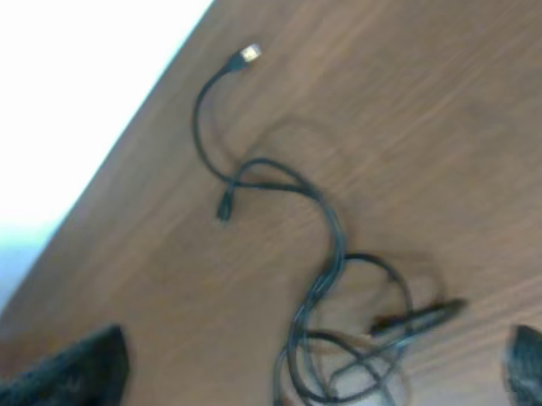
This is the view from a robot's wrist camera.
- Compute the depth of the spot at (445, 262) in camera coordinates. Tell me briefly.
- The camera is separated from the spot at (445, 262) by 33 cm.
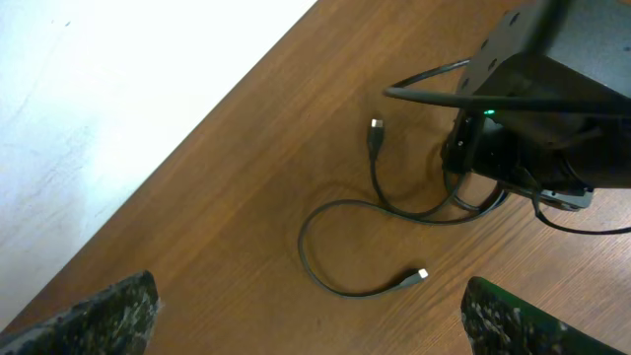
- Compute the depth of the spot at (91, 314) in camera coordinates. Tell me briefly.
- The camera is separated from the spot at (91, 314) by 7 cm.
